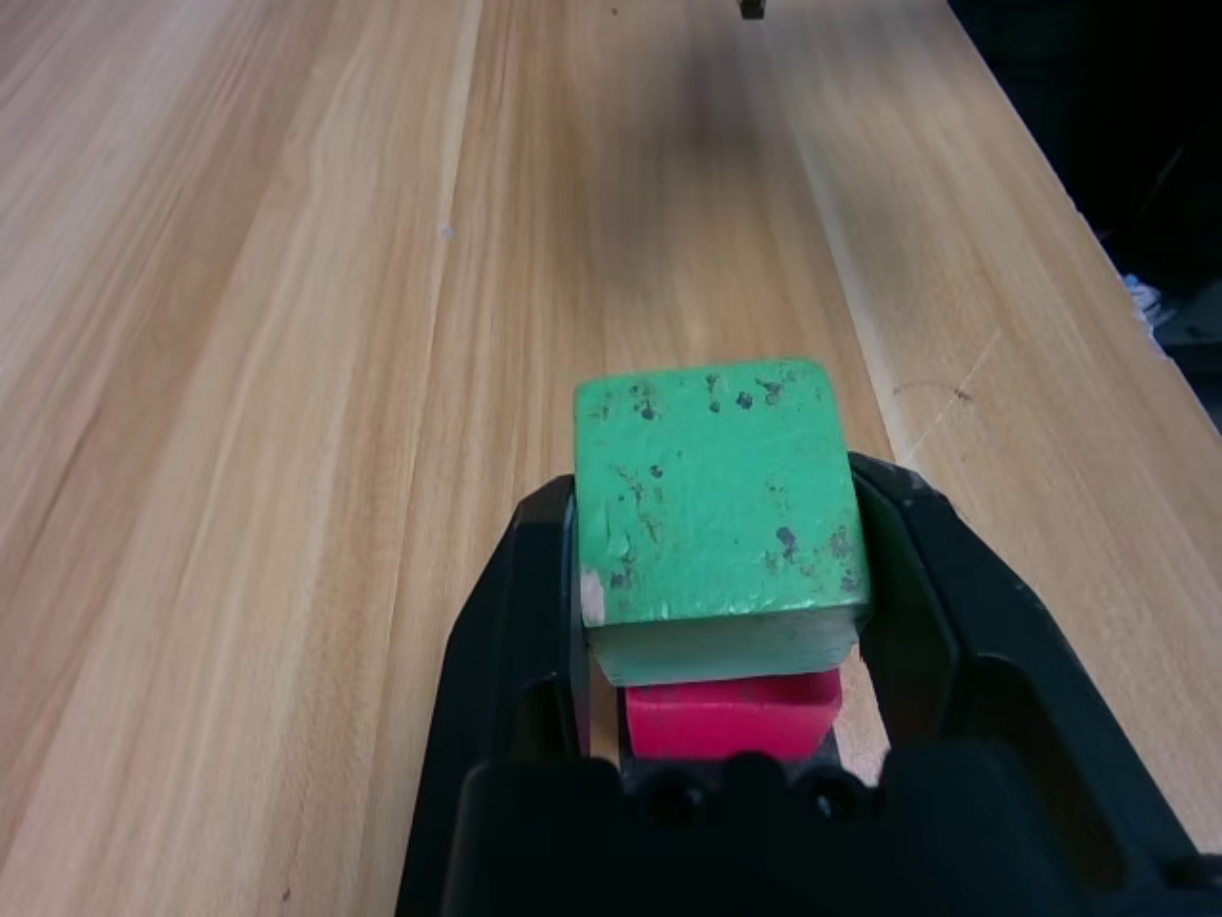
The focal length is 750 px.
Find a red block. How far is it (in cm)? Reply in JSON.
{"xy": [778, 715], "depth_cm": 13.3}
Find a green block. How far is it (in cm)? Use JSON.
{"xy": [718, 524], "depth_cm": 10.5}
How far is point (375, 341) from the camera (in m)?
0.25
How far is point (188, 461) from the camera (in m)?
0.23
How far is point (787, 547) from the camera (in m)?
0.10
